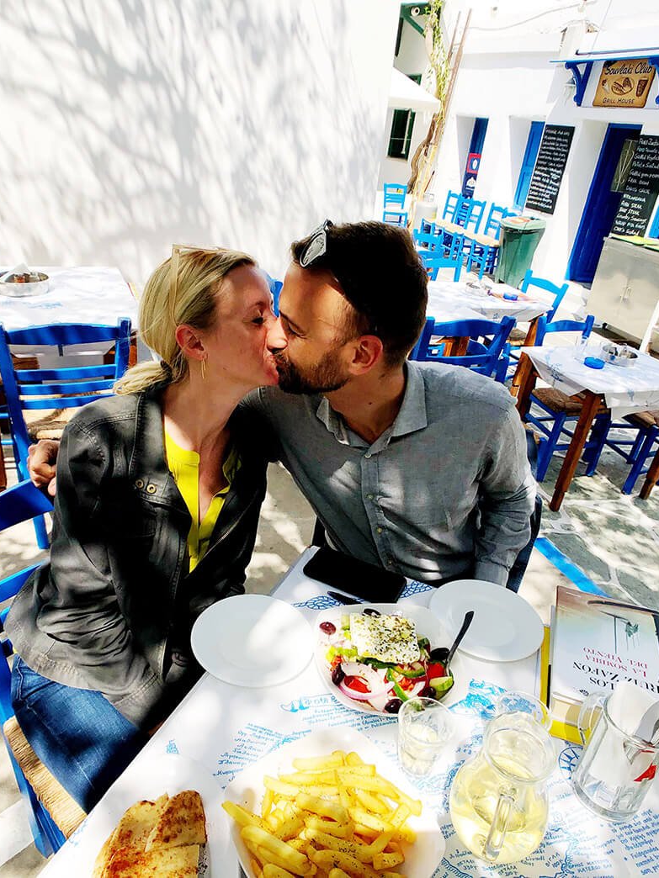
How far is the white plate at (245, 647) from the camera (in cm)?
136.5
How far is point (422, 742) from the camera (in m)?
1.129
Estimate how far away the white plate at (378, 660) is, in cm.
143.3
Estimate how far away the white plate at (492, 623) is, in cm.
149.9
